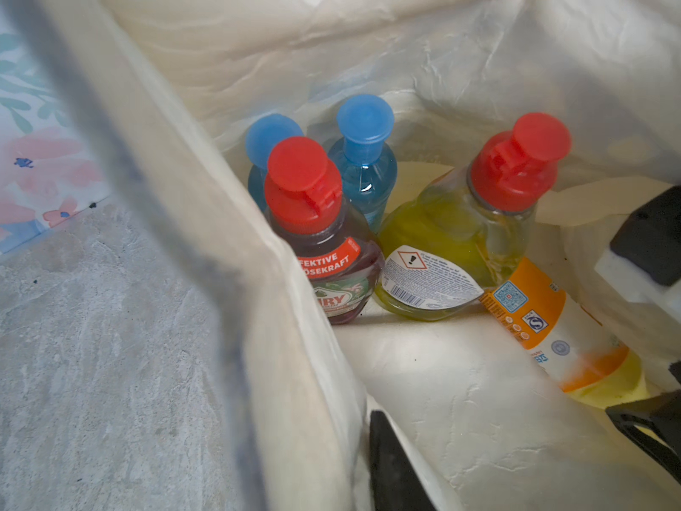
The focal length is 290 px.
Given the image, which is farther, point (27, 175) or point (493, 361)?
point (27, 175)

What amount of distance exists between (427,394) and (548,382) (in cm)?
10.7

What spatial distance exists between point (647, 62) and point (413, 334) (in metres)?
0.212

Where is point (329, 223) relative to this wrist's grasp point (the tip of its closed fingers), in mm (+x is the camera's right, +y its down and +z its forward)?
(-5, -64, 20)

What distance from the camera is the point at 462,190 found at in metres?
0.136

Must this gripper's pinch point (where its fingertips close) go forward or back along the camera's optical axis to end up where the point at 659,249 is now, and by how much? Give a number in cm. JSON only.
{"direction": "forward", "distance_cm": 4.0}

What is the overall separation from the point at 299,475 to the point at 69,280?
1.179 feet

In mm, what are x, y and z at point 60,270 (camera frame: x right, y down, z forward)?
(-297, 15, 303)

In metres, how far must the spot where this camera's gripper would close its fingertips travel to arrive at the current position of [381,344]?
0.175

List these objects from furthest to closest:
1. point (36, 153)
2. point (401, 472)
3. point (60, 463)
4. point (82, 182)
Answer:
point (82, 182)
point (36, 153)
point (60, 463)
point (401, 472)

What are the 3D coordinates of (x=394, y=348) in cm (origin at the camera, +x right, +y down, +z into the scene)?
(5.0, 8.0, 26.2)

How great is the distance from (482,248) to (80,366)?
1.182 ft

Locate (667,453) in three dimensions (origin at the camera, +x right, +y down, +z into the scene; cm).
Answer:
(19.2, 10.9, 16.5)

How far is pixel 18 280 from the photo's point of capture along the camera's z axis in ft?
0.983

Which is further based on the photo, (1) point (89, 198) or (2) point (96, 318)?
(1) point (89, 198)

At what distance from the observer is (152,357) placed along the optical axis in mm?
273

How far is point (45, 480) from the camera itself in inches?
9.48

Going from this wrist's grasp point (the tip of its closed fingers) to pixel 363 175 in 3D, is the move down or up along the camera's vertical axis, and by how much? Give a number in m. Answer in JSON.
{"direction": "up", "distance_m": 0.096}

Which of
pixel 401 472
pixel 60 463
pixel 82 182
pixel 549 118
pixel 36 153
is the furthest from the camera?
pixel 82 182

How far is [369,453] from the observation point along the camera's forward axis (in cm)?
8.1

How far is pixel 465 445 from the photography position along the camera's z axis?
244 millimetres

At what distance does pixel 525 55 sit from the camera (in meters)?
0.144

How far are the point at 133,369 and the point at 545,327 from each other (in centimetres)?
36.9

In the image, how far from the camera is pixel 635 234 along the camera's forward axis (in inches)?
5.57

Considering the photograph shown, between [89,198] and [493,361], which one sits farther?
[89,198]

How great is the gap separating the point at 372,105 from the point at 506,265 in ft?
0.370

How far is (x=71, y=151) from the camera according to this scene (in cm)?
29.8
